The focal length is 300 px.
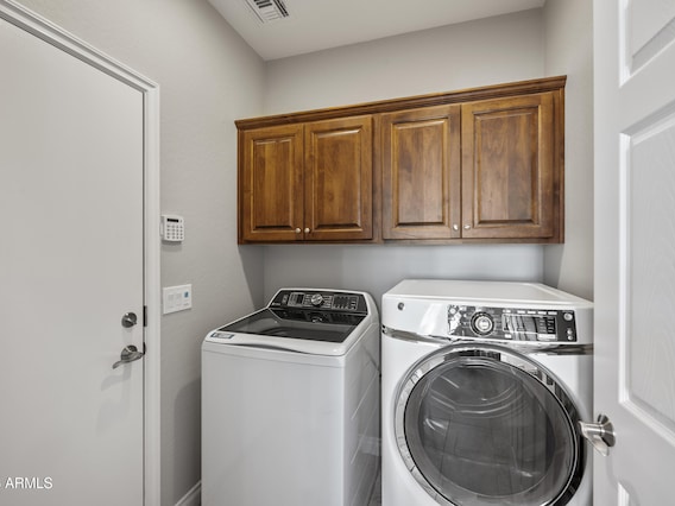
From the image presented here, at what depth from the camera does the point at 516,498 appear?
1.08m

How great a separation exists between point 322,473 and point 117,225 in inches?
53.3

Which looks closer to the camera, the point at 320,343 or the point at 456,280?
the point at 320,343

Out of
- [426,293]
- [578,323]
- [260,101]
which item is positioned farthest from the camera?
[260,101]

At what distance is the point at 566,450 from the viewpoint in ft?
3.30

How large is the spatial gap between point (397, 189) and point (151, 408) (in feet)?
5.41

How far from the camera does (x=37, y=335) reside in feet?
3.48

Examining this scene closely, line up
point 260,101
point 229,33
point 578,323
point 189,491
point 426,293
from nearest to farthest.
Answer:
point 578,323
point 426,293
point 189,491
point 229,33
point 260,101

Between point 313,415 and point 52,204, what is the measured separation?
4.11ft

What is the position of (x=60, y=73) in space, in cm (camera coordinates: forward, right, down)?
(111, -99, -64)

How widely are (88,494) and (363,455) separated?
1140 millimetres

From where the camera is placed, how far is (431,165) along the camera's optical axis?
165cm

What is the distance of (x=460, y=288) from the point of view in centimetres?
153

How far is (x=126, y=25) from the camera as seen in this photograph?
52.3 inches

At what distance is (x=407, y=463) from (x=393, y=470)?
7 centimetres

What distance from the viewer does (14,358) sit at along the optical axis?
1008 millimetres

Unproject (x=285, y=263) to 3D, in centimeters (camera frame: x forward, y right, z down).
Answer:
(233, -39, 8)

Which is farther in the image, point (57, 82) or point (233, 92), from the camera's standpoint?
point (233, 92)

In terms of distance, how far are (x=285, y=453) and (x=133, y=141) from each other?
1.52 metres

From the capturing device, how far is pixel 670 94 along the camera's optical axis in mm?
514

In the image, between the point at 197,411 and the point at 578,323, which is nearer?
the point at 578,323

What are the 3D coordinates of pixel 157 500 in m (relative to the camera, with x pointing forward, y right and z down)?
(1.44, -0.84, 1.16)

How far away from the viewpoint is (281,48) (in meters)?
2.19
